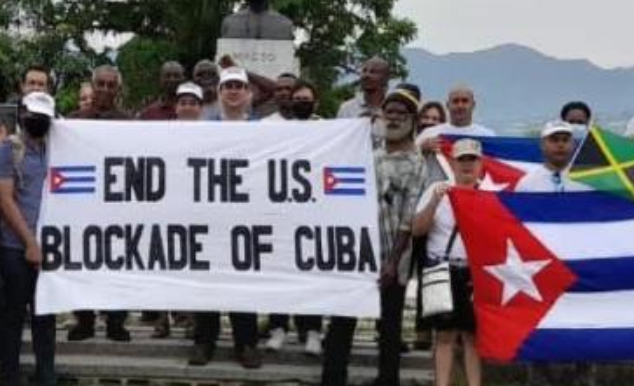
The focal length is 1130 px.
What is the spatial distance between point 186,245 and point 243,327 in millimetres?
803

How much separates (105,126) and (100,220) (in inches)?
26.3

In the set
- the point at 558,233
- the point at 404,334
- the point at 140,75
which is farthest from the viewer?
the point at 140,75

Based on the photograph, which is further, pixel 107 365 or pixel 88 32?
pixel 88 32

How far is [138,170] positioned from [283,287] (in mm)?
1302

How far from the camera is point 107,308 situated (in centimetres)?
768

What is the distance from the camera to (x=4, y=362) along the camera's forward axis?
7572 millimetres

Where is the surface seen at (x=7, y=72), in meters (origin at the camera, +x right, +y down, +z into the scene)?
(-8.35, -3.26, 30.34)

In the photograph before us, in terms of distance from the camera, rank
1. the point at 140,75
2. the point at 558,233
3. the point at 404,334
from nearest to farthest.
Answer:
the point at 558,233 → the point at 404,334 → the point at 140,75

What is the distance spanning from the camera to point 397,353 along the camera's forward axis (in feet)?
25.7

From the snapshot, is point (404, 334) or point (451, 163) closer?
point (451, 163)

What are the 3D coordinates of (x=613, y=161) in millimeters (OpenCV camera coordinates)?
(2000, -214, 7626)

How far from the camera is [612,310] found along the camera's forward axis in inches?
294

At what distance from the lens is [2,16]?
3517cm

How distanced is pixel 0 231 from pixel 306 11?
1912 cm

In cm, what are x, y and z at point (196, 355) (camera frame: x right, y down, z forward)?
(-87, 117, 823)

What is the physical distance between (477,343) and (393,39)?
20091 mm

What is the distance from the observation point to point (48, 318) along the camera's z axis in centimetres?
755

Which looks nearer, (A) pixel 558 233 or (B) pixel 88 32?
(A) pixel 558 233

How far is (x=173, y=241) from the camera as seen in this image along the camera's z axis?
7.87m

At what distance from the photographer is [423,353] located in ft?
28.1

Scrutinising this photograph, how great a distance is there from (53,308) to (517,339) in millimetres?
3060

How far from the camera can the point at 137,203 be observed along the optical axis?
7.87m
